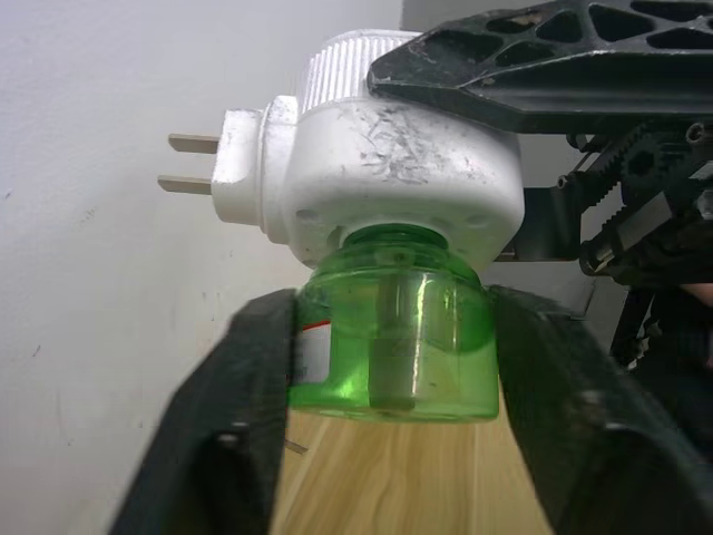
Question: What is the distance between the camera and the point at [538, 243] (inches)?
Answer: 5.2 inches

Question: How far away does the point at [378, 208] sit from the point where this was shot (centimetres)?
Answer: 8.2 centimetres

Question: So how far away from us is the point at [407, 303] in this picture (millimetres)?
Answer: 80 millimetres

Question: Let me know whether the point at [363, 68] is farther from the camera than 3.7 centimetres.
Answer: Yes

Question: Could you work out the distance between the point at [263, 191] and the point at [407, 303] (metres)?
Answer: 0.039 metres

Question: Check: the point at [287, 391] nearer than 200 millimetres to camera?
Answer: Yes

